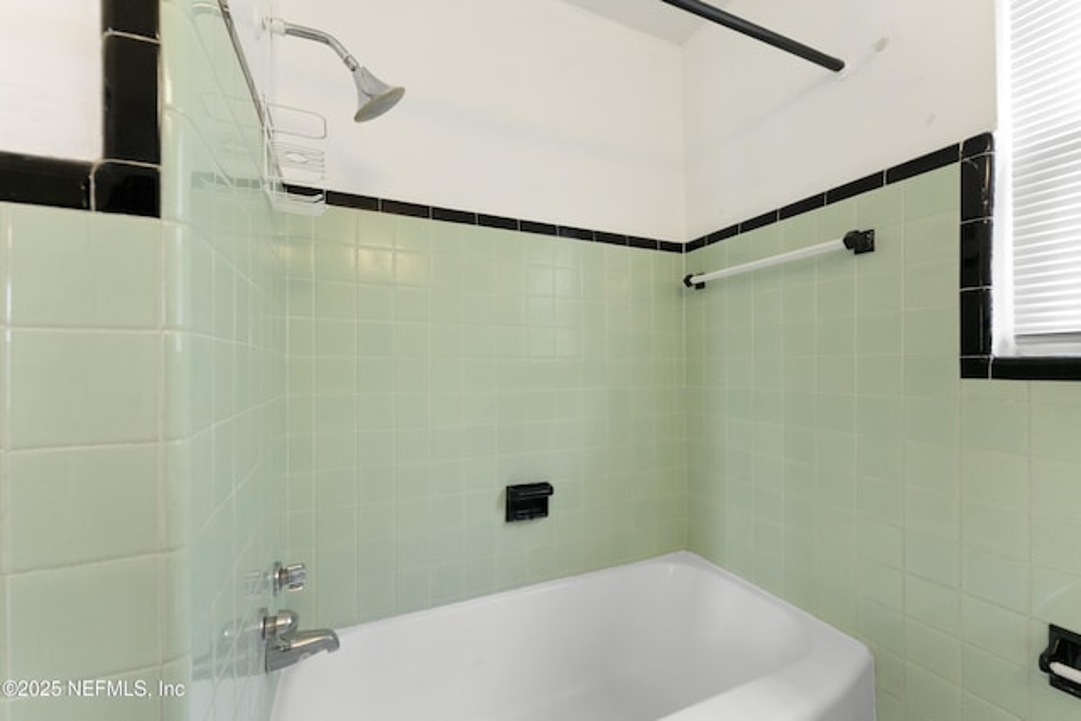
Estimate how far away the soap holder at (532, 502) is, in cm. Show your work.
Edges: (504, 494), (553, 494)
True span ≈ 17.3 cm
Span in the image = 553 - 504 = 49 px
Focal length ≈ 430 px
Distance = focal length * true span / span in the image = 430 * 17.3 / 49 = 151.8 cm
